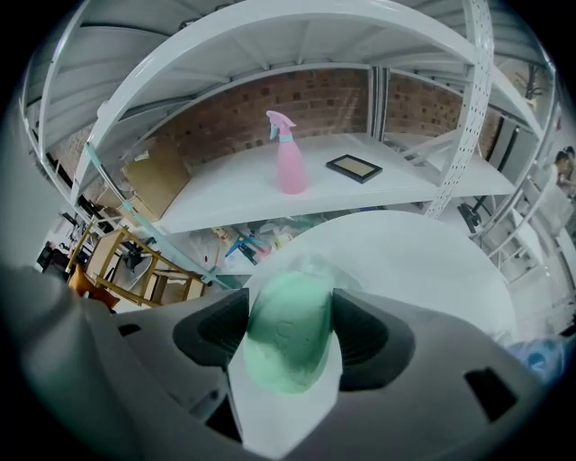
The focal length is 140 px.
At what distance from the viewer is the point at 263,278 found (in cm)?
17.7

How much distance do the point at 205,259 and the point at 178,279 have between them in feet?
1.416

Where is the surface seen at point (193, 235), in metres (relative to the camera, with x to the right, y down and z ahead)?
(-0.756, 0.067, 0.942)

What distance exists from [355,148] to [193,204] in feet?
2.389

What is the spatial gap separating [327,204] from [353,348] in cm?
33.3

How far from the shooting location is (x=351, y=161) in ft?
1.387

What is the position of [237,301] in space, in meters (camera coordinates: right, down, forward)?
(-0.032, 0.046, 0.075)

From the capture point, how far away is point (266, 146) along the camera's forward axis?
0.749m

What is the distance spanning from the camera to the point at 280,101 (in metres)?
0.619

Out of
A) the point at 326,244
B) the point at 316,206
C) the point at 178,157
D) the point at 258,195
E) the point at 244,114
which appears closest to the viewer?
the point at 326,244

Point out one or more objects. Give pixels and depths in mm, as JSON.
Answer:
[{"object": "pink spray bottle", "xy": [290, 163], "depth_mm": 318}]

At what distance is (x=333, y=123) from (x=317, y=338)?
997 millimetres

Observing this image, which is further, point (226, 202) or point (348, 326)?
point (226, 202)

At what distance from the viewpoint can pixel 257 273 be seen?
185mm

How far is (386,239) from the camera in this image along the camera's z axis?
187mm

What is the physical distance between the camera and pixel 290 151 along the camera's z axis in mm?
301

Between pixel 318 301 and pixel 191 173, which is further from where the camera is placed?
pixel 191 173

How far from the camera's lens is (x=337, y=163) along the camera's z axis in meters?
0.425
